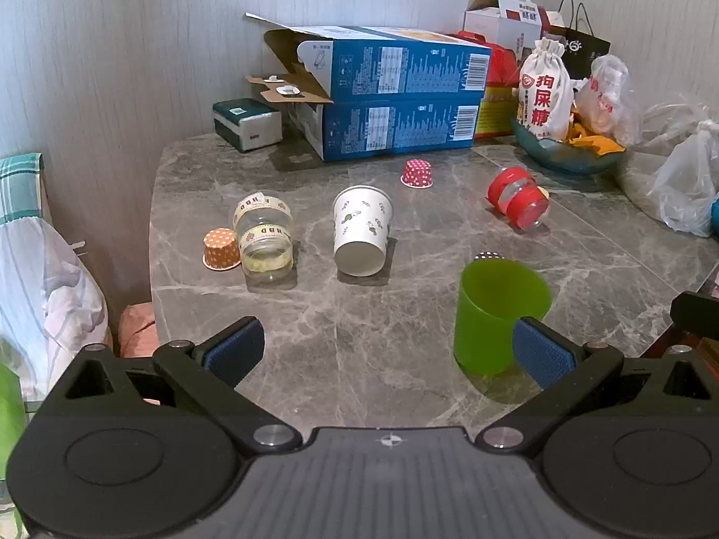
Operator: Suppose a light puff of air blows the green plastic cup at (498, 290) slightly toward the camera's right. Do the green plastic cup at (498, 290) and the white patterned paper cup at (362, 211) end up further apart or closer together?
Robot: Further apart
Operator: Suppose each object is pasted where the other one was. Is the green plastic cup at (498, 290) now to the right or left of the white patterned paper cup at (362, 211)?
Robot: Left
